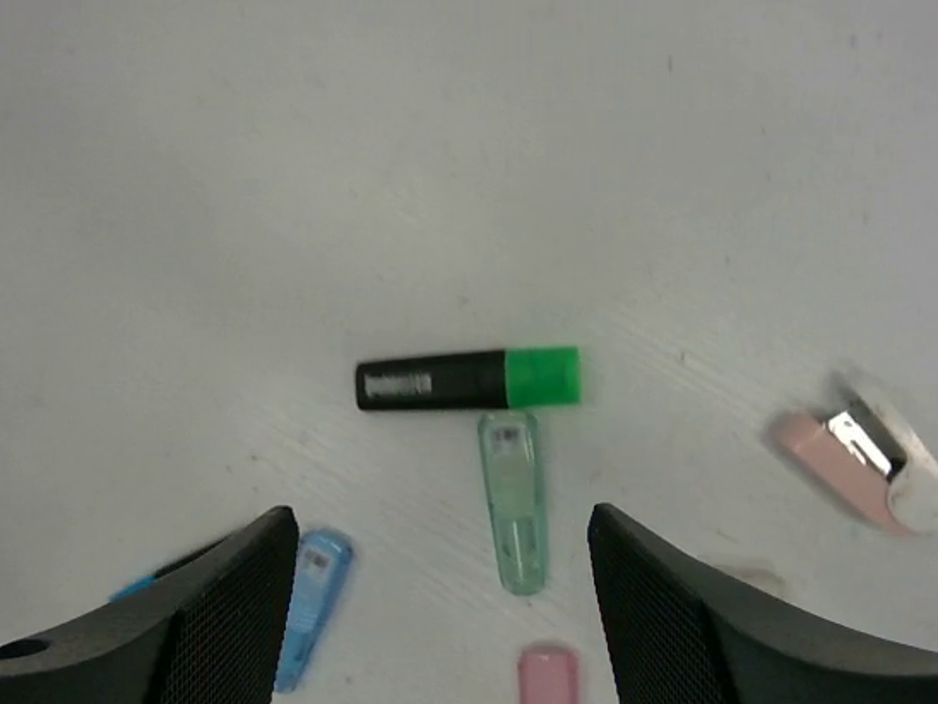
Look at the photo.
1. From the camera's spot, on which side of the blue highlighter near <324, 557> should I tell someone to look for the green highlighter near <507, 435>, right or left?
right
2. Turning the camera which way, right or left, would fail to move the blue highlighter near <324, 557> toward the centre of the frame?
right
